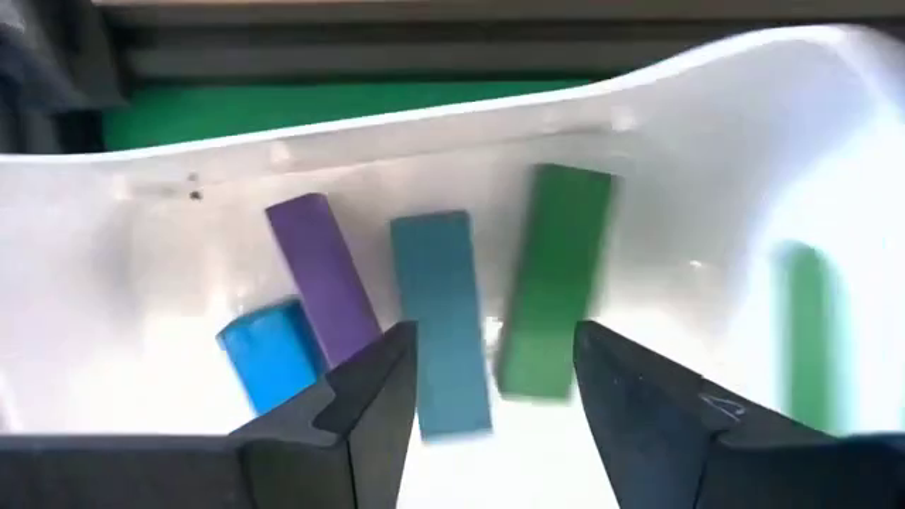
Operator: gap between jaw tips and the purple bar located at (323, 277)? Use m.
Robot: 0.056 m
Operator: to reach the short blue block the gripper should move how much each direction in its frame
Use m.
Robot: left by 0.069 m, then down by 0.022 m, then forward by 0.028 m
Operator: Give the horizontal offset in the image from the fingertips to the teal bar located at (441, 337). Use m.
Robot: left by 0.015 m
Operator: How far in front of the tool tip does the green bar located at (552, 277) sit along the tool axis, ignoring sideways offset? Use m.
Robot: 0.041 m
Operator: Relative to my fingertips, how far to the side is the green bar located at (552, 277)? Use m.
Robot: right by 0.021 m
